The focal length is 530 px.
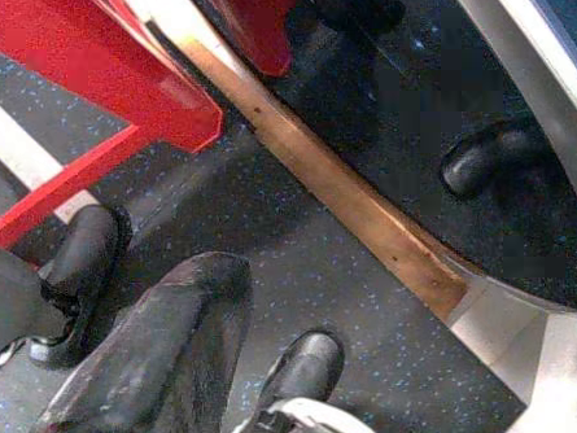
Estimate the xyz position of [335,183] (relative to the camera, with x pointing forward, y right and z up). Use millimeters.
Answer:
(724, 66, 46)

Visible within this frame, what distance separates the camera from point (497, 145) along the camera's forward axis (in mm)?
555

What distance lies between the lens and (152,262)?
674 mm

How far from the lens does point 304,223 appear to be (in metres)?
0.658

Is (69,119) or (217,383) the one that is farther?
(69,119)

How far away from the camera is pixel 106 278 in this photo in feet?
2.178

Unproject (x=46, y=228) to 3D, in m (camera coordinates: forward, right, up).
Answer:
(0.706, -0.310, -0.016)

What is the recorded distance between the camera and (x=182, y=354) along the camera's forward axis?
0.067m

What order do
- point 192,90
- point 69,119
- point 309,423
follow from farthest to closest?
point 69,119, point 192,90, point 309,423

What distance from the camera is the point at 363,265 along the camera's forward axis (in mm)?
648

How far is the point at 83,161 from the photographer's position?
0.546m

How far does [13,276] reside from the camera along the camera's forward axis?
428mm

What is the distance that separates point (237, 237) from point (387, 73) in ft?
0.883

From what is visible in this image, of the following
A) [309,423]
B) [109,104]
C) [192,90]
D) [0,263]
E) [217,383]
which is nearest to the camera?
[217,383]

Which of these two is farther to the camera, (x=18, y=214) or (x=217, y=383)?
(x=18, y=214)

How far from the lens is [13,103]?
706 millimetres

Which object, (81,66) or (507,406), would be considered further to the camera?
(507,406)

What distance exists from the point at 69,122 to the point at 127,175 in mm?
105

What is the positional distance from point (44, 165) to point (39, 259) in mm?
122

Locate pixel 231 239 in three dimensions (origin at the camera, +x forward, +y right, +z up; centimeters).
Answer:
(66.5, -7.0, -2.8)

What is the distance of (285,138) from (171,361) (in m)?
0.680

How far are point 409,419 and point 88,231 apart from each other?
0.451 m

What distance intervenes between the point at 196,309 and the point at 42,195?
20.98 inches
